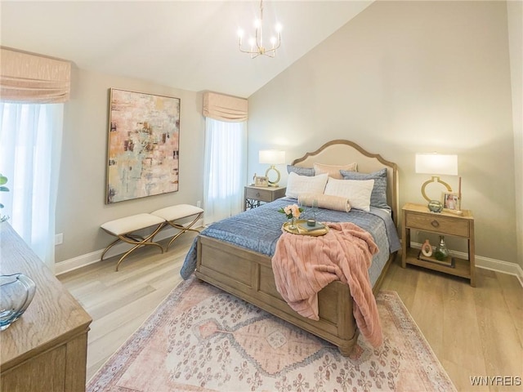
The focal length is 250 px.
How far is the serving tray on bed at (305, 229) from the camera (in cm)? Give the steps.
Edges: (282, 224), (328, 231)
Actual size ~ 36.8 cm
Apparent size = sqrt((328 - 282)**2 + (231 - 224)**2) = 47 px
Depth = focal length * actual size / apparent size = 250 * 36.8 / 47 = 195.7 cm
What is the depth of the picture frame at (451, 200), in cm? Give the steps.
Edges: (450, 191), (450, 210)
Actual size ~ 19.6 cm
Apparent size = 210 - 191 = 19 px
Depth = focal length * actual size / apparent size = 250 * 19.6 / 19 = 257.9 cm
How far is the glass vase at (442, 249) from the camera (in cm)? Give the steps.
Edges: (444, 236), (436, 259)
Actual size ~ 27.1 cm
Apparent size = sqrt((444 - 436)**2 + (259 - 236)**2) = 24 px
Depth = focal length * actual size / apparent size = 250 * 27.1 / 24 = 282.3 cm
